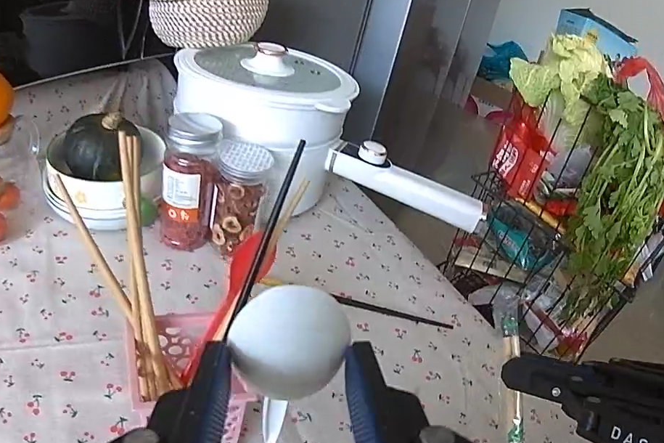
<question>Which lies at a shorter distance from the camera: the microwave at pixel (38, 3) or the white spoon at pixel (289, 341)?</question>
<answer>The white spoon</answer>
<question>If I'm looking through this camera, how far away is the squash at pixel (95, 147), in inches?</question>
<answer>18.2 in</answer>
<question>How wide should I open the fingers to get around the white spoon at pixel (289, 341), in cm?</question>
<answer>3.2 cm</answer>
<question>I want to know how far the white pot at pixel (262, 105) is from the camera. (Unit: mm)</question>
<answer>459 mm</answer>
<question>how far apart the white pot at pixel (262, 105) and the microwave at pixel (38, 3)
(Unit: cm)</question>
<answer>34.2 cm</answer>
